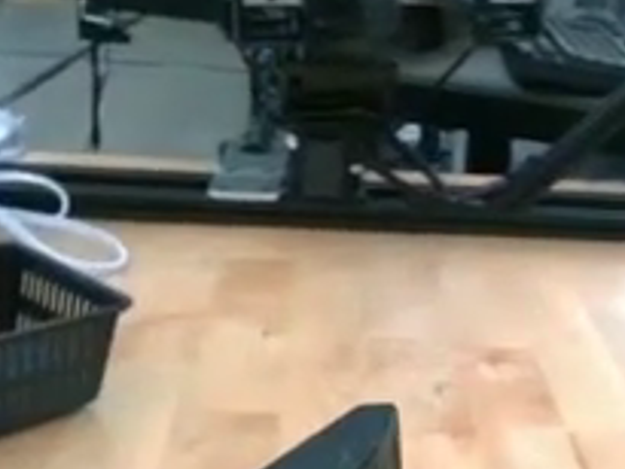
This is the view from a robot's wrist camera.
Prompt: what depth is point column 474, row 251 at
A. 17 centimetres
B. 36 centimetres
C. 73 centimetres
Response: C. 73 centimetres

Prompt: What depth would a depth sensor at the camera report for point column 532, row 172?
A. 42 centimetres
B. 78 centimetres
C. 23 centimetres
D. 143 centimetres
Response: B. 78 centimetres

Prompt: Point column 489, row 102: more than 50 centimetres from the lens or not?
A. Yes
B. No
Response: A. Yes

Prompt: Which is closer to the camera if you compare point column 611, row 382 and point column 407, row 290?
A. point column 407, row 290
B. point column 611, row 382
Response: B. point column 611, row 382

